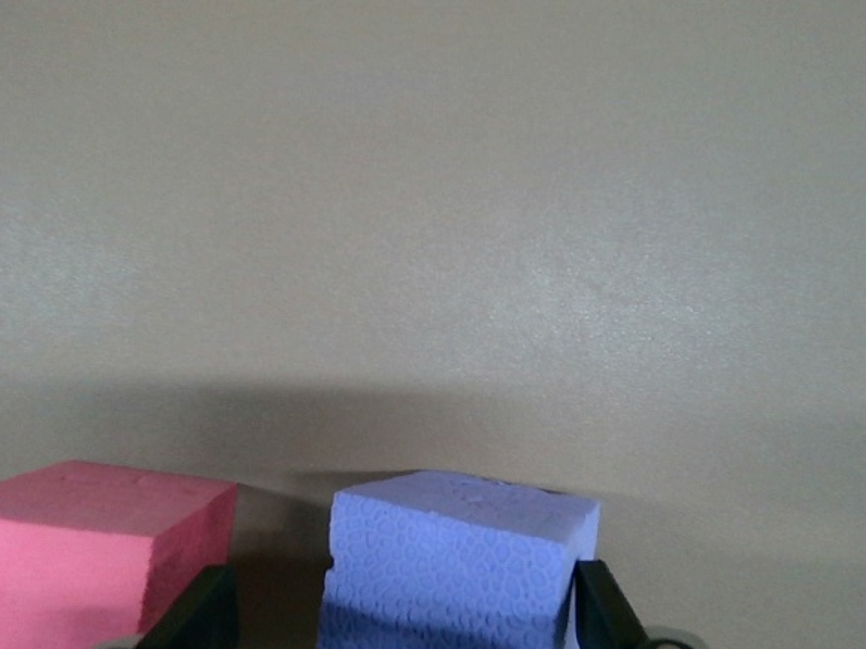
If the column index for the purple block @ (447, 618) were accidentally copied from the red block @ (81, 551), would it be too small or too large, with columns numbered left to right?
A: too small B: too large

A

From the camera's spot, on which side of the red block @ (81, 551) should I tell someone to look for the purple block @ (447, 618), right or left?
A: left B: right

B

